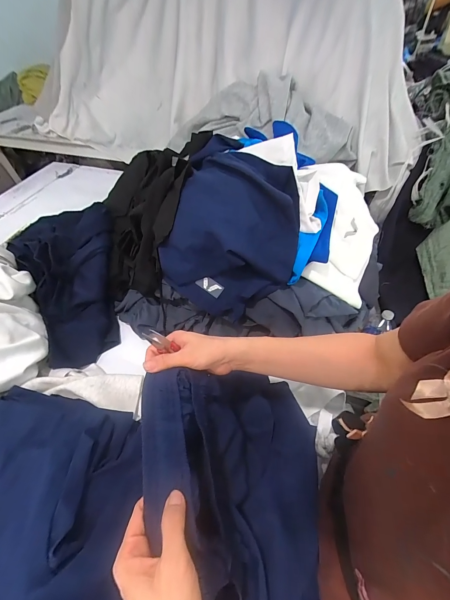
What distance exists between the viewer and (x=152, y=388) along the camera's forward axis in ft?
1.07

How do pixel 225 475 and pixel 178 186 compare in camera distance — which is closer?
pixel 225 475

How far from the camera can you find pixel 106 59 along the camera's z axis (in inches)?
38.21

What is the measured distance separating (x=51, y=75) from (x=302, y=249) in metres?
1.38

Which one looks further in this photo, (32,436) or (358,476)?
(32,436)

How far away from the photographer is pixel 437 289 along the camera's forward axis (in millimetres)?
795

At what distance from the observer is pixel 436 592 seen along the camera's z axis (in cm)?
15.3

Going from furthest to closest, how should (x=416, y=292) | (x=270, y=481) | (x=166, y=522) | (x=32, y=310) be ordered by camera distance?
(x=416, y=292) > (x=32, y=310) > (x=270, y=481) > (x=166, y=522)

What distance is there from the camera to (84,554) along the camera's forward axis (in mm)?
339

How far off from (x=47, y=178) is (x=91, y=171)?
176 millimetres

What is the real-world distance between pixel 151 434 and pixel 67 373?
0.34 meters

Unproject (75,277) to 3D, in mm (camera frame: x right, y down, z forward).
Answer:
(-359, -54, 648)

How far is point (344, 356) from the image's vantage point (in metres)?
0.35

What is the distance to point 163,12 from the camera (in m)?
0.89

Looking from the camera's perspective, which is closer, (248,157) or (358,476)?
(358,476)

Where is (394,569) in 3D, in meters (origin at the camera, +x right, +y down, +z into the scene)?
(0.119, 0.188, 0.188)

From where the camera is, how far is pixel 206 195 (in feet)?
1.55

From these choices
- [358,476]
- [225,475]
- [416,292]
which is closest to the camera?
[358,476]

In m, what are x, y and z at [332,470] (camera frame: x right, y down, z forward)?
(0.156, 0.248, 0.392)

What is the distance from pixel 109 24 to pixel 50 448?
128.8cm

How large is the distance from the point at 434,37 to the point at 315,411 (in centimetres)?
247.5

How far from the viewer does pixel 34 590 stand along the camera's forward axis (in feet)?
1.01

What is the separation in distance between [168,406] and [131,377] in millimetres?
266
